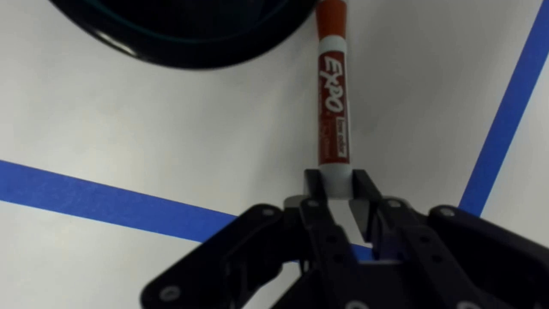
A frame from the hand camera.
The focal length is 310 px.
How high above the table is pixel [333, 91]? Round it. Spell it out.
Three centimetres.
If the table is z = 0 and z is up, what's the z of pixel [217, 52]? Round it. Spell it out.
Eight centimetres.
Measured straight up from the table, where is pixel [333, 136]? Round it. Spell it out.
Four centimetres.
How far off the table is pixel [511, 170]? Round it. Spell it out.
Zero centimetres.
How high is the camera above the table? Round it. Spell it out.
Twenty centimetres.
